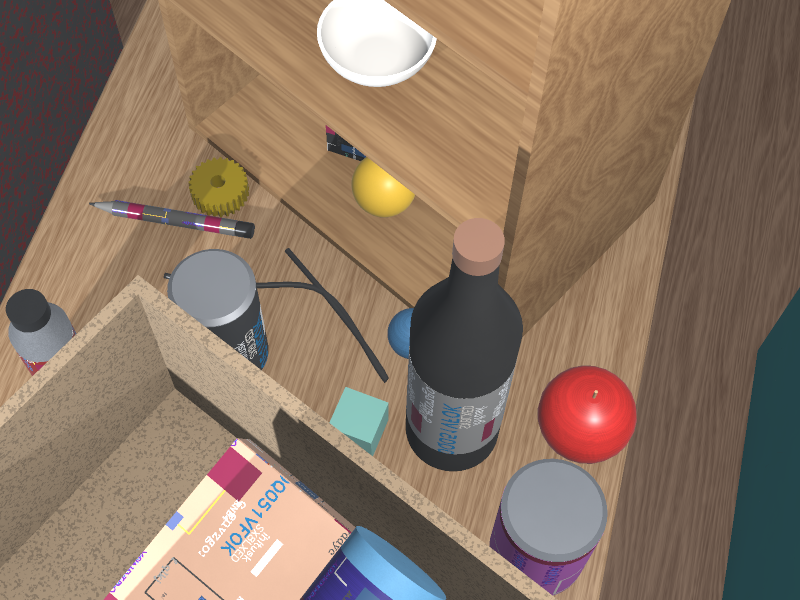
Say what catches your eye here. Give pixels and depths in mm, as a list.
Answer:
- bottle (462,354): 772 mm
- block (361,418): 930 mm

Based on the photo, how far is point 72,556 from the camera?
911mm

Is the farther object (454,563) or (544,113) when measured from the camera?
(454,563)

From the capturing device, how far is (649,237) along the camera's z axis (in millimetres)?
1052

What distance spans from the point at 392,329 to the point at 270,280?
12.7 cm

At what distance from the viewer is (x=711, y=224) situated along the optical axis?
6.784 ft

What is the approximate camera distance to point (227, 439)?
95.6 centimetres

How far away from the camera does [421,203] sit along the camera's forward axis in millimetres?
1054

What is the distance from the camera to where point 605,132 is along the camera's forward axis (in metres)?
0.80

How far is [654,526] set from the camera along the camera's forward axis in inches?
71.57

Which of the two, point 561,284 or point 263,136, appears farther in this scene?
point 263,136

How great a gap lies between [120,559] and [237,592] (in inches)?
7.42

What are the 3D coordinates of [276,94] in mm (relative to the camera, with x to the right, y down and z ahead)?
(-115, -191, 1107)

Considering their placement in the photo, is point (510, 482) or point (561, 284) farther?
point (561, 284)

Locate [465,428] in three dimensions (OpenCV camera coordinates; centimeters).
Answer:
(4.8, 9.4, 86.7)

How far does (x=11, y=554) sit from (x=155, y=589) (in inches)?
8.08

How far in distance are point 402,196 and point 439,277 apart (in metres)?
0.08

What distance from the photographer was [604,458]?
0.92 m
